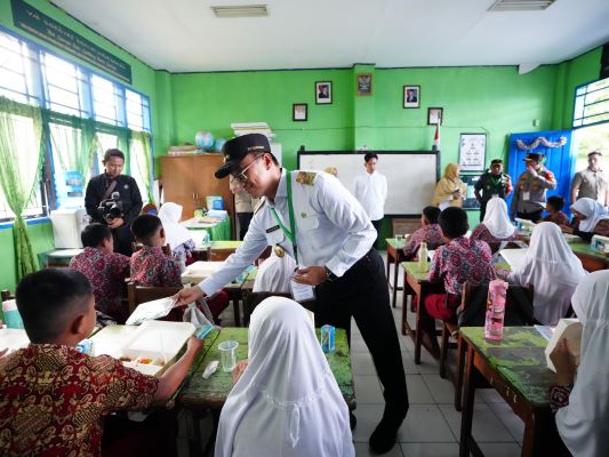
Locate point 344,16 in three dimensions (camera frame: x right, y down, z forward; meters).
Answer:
(0.50, -2.65, 4.30)

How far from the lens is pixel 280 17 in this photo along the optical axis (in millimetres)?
4257

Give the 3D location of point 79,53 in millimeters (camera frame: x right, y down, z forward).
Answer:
(-2826, -2198, 4236)

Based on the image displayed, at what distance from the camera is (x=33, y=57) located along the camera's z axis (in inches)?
140

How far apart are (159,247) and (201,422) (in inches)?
45.5

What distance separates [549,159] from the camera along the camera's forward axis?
20.9ft

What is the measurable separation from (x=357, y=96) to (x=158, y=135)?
12.4ft

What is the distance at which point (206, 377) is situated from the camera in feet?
4.11

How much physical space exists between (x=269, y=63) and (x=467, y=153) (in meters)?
4.10

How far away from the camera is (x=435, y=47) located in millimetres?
5444

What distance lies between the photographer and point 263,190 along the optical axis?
168 cm

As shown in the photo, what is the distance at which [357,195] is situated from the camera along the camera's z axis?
535 cm

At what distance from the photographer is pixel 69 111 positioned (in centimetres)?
407

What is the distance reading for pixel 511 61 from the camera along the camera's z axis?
20.4 feet

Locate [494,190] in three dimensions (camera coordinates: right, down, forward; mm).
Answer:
(3075, -620, 5615)

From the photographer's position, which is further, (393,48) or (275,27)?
(393,48)

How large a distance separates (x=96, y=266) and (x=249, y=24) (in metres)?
3.73

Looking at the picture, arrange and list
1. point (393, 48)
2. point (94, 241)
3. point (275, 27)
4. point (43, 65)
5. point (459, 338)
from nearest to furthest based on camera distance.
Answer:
point (459, 338) < point (94, 241) < point (43, 65) < point (275, 27) < point (393, 48)

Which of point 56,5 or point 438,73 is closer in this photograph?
point 56,5

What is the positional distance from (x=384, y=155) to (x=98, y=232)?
5320 millimetres

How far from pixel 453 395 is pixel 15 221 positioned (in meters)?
4.06

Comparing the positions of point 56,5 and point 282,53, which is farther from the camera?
point 282,53

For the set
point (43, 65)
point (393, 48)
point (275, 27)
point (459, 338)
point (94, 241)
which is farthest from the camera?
point (393, 48)
